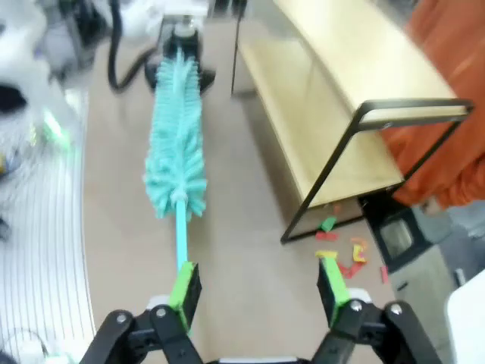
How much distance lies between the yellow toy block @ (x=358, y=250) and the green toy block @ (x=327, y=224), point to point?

88 mm

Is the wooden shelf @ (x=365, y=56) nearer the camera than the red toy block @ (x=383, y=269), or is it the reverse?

The wooden shelf

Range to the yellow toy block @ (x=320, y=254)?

518 mm

